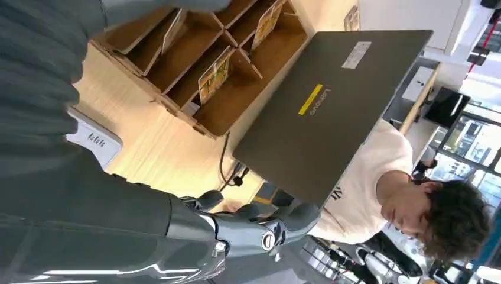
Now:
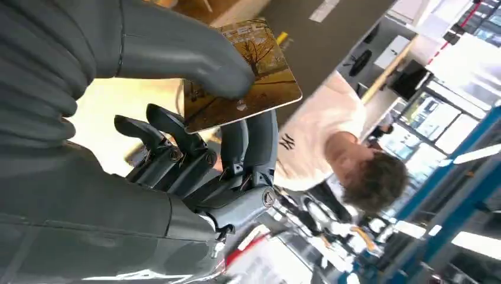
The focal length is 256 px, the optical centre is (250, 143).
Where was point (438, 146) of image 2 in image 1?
[497, 171]
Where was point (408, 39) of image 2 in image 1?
[431, 68]
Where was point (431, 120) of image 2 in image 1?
[478, 144]
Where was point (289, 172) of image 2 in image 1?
[342, 223]
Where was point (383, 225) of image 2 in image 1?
[461, 274]
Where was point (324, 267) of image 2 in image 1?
out of view
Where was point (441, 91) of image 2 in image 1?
[480, 112]
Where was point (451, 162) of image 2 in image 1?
out of view
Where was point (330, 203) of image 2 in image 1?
[390, 253]
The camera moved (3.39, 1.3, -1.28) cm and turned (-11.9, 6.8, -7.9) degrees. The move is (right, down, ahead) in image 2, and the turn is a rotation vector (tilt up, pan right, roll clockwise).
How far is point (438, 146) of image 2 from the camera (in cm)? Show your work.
In image 1: (497, 171)
Lens distortion: small
Without the rotation = (497, 171) rotated by (11.9, -6.8, 7.9) degrees = (440, 146)
Shift in x = 440 - 438 = 2 px, too small to triangulate
Depth by eye ≈ 512.1 cm
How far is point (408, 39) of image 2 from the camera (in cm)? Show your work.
In image 1: (431, 68)
Lens distortion: small
Without the rotation = (431, 68) rotated by (11.9, -6.8, 7.9) degrees = (412, 39)
Shift in x = 412 - 408 = 4 px, too small to triangulate
Depth by eye ≈ 258.3 cm
